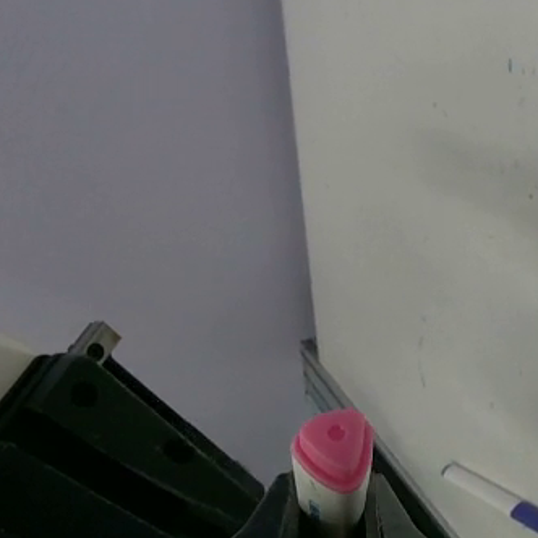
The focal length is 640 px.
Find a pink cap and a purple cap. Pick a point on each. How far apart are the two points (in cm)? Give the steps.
Pink cap: pixel (333, 448), depth ≈ 11.0 cm
Purple cap: pixel (527, 514), depth ≈ 38.4 cm
Gap across the image ≈ 14.2 cm
Depth gap = 38.4 − 11.0 = 27.4 cm
Total distance = √(gap across the image² + depth gap²) = √(14.2² + 27.4²) = 30.9 cm
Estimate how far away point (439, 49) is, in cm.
36.2
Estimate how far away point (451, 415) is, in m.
0.47
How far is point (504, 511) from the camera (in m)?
0.41
